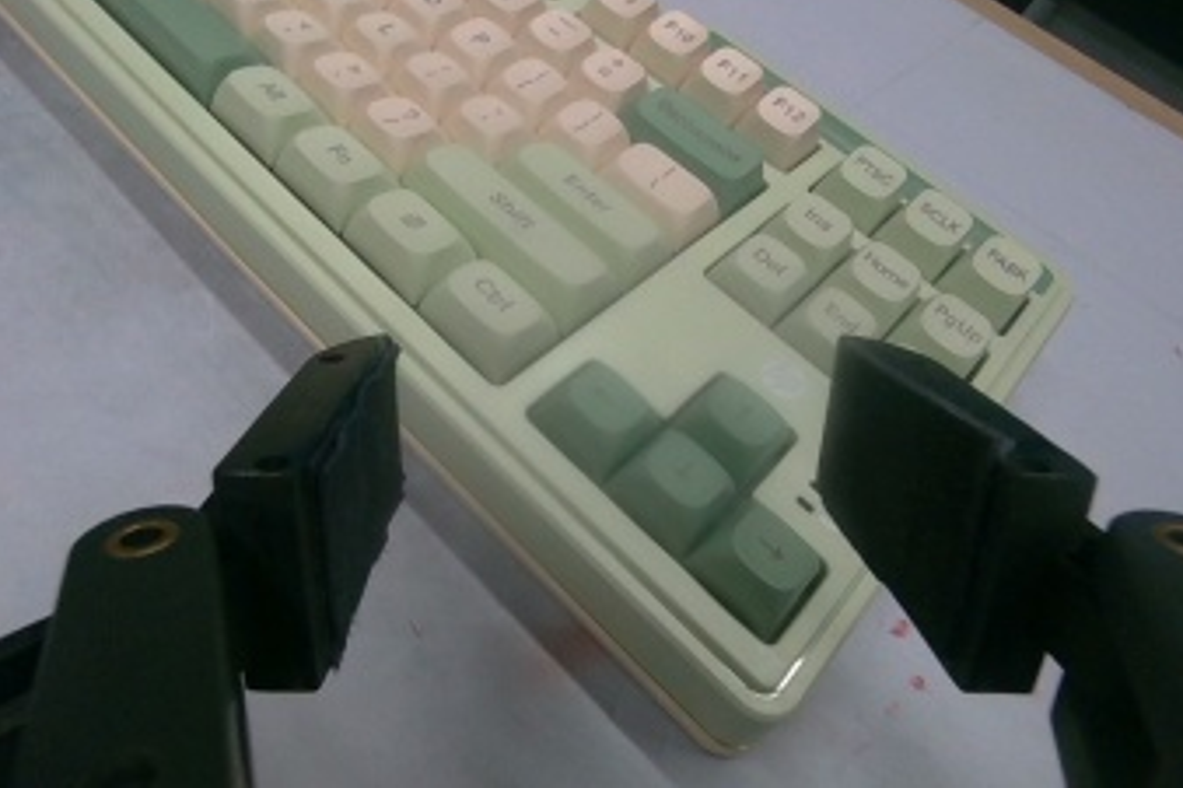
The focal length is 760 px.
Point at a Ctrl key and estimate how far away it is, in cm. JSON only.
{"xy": [477, 306], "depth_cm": 14.3}
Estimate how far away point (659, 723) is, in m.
0.135
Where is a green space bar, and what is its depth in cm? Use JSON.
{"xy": [183, 33], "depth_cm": 17.0}
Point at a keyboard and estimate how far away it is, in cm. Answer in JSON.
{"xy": [505, 166], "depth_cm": 17.2}
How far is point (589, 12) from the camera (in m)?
0.212
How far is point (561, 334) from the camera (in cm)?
15.2
